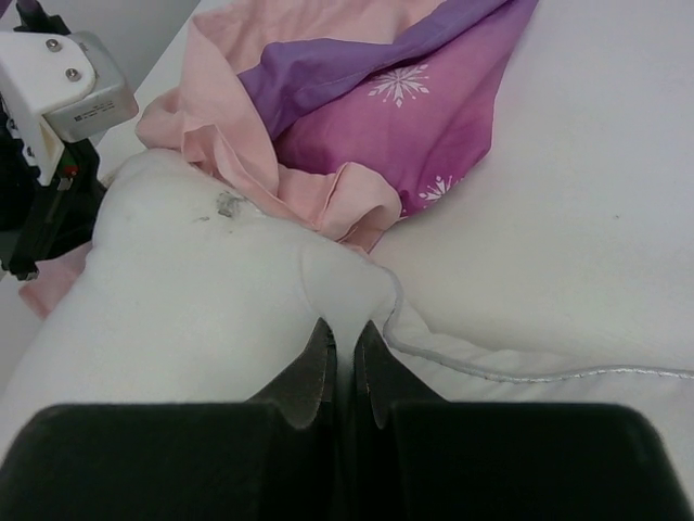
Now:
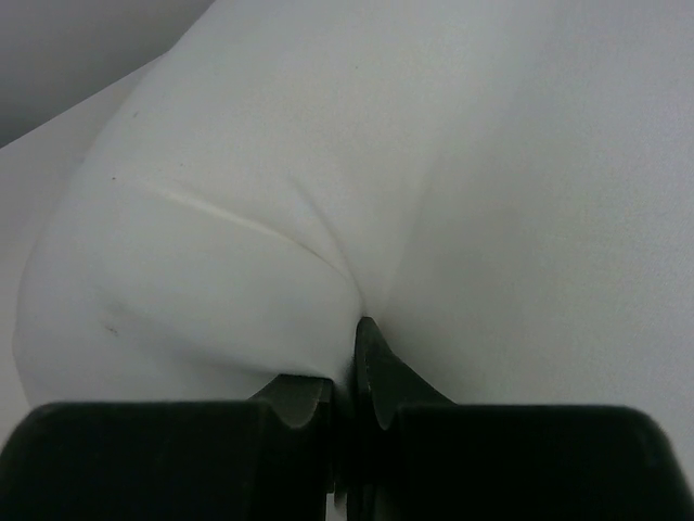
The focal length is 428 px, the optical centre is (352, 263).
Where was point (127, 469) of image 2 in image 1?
on the gripper
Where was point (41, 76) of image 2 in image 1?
out of view
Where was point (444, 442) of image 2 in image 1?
on the gripper
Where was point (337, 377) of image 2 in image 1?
moved
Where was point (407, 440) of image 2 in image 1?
on the gripper
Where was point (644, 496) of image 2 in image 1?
on the gripper
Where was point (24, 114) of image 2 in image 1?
out of view
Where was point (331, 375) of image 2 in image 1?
moved
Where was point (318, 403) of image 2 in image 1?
on the gripper
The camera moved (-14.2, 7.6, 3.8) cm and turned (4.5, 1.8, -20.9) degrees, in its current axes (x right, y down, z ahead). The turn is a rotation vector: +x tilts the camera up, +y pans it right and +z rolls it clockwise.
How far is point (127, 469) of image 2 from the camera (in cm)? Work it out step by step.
Same point in image 1: it moves with the camera, so can't triangulate
Depth ≈ 3.1 cm
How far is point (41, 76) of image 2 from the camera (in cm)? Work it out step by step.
Same point in image 1: out of view, so can't triangulate
Depth ≈ 47.7 cm
